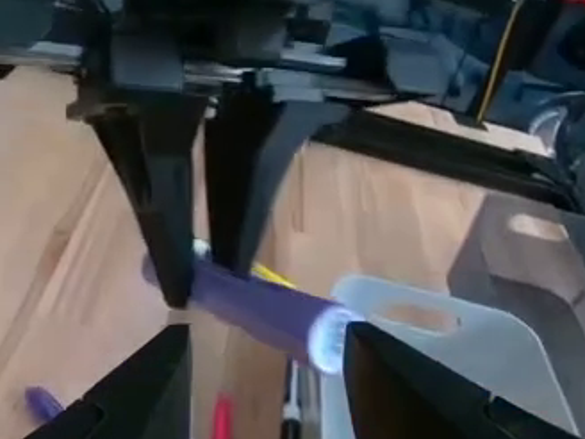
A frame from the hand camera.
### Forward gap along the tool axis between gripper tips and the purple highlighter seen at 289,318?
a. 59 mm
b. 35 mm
b.

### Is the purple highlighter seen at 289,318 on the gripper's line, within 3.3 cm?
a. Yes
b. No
a.

